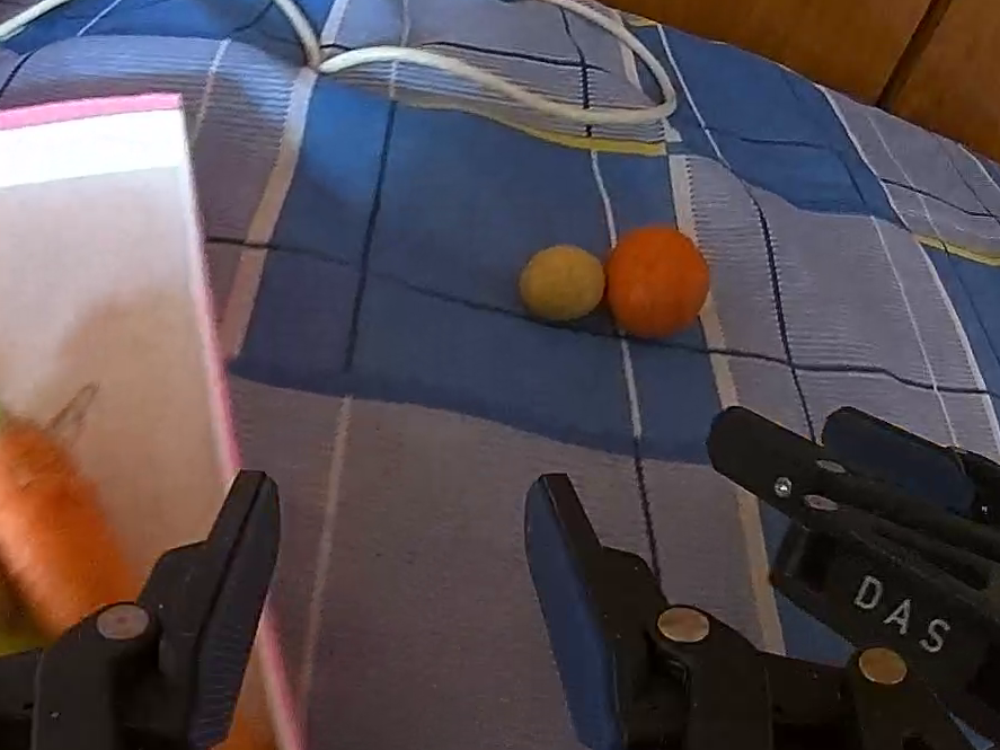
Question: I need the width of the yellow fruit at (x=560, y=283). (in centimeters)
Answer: 3.0 cm

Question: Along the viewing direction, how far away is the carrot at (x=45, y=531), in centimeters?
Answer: 12.8 cm

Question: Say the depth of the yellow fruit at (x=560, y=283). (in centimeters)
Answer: 22.5 cm

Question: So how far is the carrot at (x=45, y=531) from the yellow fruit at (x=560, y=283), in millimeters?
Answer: 171 mm

